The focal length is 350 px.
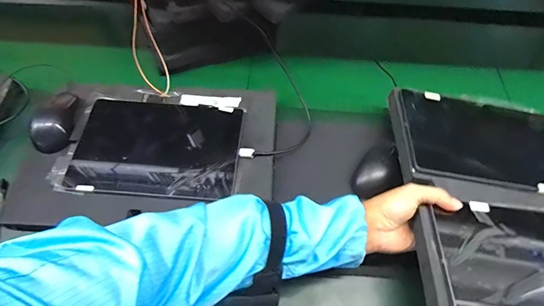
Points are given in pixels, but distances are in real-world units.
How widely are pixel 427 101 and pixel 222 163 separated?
0.34 metres

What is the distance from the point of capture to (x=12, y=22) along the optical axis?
0.75 m

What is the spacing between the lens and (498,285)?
1.272ft

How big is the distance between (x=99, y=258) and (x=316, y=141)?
419 mm

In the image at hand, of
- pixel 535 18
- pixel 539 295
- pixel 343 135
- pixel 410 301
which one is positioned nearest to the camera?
pixel 539 295

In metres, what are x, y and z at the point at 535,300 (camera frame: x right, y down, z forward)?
(0.285, 0.160, 0.381)

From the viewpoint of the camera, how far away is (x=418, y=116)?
21.56 inches

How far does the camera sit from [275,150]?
0.56 m

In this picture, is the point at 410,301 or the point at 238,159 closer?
the point at 410,301

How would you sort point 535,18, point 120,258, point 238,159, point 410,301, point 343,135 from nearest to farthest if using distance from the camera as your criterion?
point 120,258 → point 410,301 → point 238,159 → point 343,135 → point 535,18

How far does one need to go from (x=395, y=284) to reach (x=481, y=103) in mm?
323

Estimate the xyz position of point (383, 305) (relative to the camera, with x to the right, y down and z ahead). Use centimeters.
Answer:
(14.9, 20.4, 47.1)

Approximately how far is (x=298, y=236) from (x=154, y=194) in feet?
0.78

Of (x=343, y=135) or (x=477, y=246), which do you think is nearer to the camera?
(x=477, y=246)

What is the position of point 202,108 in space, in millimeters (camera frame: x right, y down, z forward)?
(-115, -73, 581)

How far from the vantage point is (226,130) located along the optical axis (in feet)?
1.83

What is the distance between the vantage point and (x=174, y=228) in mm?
345

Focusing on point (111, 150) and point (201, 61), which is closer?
point (111, 150)

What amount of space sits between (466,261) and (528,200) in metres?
0.15

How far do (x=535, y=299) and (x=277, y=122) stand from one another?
1.341ft

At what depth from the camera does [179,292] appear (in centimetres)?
33.5

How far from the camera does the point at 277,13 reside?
558 millimetres

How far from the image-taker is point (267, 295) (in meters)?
0.43
